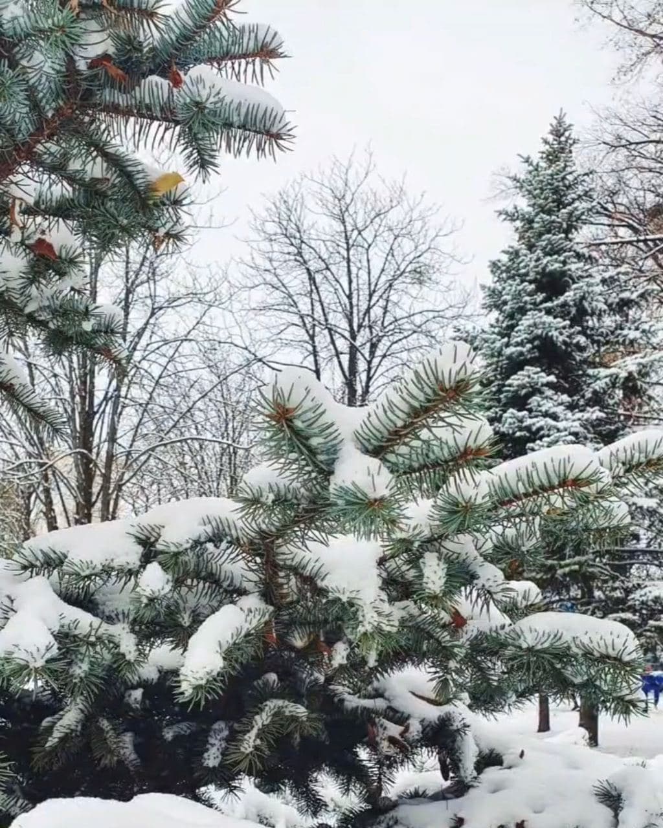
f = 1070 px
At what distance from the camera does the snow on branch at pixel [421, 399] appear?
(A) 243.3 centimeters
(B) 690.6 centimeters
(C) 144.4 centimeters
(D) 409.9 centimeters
(C)
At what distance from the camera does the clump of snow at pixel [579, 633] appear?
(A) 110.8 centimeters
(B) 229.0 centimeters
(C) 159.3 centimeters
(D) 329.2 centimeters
(C)
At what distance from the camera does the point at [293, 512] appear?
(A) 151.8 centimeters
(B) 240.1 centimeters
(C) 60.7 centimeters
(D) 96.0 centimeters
(A)
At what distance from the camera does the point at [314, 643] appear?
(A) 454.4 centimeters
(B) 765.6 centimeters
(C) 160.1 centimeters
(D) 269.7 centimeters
(C)
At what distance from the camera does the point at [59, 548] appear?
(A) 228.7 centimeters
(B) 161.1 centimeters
(B)
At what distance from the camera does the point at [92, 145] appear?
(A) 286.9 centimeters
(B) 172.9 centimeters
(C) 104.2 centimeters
(B)
